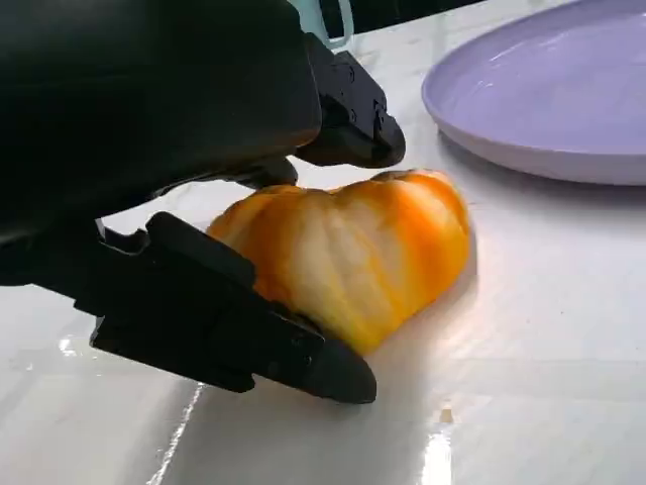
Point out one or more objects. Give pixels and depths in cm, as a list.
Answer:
- plate (565, 91): 22.3 cm
- roll (363, 247): 11.7 cm

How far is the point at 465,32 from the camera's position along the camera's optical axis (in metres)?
0.363

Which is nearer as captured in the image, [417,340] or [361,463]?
[361,463]

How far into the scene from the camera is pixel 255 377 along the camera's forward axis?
145mm

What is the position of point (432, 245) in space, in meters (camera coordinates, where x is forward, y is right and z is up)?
(0.124, 0.032, 0.000)

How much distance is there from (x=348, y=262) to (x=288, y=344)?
1.24 inches

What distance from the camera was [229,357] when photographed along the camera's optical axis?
9.0 centimetres

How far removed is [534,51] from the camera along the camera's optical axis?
256 mm

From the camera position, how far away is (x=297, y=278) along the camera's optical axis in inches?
4.47

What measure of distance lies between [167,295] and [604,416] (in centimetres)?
11.1

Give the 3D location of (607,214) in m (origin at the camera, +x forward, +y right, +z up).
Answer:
(0.151, 0.107, 0.011)

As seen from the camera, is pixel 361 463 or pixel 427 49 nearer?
pixel 361 463

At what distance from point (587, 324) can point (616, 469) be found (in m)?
0.042

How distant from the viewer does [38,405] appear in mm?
170

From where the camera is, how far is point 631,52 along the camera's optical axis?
0.229 meters

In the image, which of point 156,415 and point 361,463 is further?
point 156,415

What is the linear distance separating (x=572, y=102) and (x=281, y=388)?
20.9 centimetres

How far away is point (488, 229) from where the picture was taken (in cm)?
16.5
